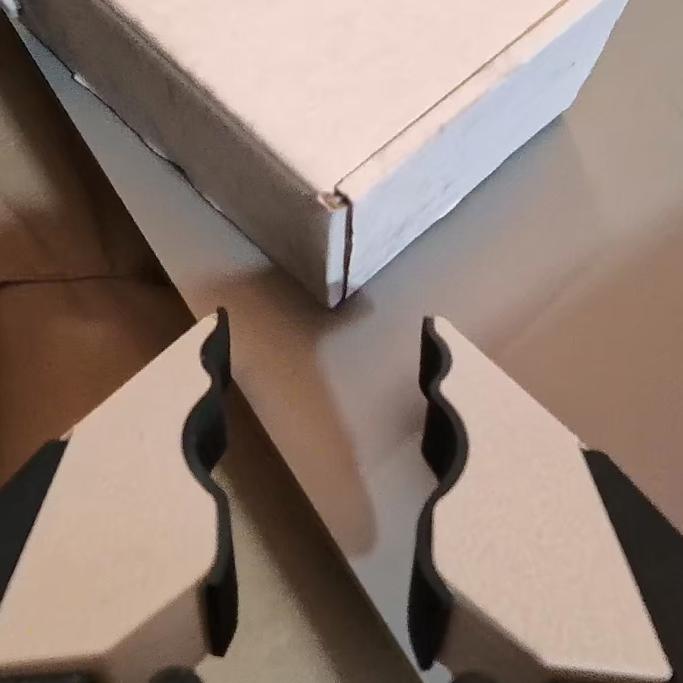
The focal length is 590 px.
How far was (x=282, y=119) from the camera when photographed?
13.5 cm

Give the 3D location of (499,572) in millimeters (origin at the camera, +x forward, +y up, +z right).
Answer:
(71, -28, 19)

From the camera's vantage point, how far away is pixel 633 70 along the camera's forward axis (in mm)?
211

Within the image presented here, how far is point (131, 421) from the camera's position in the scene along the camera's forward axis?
95mm

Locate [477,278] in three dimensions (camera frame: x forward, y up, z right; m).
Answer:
(0.182, 0.019, 0.041)

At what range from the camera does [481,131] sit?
0.156m

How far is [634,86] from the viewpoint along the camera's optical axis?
0.209 m

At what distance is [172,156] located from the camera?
0.603 feet

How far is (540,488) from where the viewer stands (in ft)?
0.275

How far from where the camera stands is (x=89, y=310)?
241mm

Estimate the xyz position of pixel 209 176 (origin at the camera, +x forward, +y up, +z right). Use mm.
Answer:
(171, 47, -39)

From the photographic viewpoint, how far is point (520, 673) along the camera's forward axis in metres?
0.063
